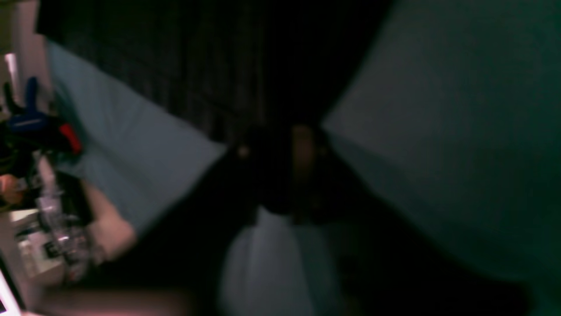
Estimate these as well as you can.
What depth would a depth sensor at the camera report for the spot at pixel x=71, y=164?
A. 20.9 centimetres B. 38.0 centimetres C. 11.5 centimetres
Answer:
B
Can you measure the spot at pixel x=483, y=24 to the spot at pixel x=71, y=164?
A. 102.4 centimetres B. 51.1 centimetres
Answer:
B
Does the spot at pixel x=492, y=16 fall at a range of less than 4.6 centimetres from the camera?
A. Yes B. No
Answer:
B
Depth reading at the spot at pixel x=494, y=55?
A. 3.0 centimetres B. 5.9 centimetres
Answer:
B
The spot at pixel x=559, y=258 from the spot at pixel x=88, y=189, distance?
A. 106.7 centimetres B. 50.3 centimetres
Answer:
B
